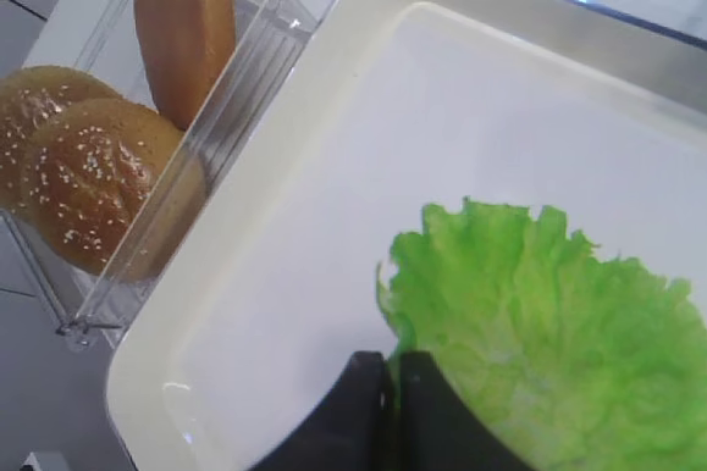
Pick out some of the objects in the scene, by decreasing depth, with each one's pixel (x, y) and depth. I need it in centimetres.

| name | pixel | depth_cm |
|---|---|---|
| sesame burger bun | [29, 97] | 31.9 |
| sesame burger bun | [88, 172] | 29.2 |
| sesame burger bun | [184, 45] | 28.9 |
| clear plastic container | [272, 34] | 26.5 |

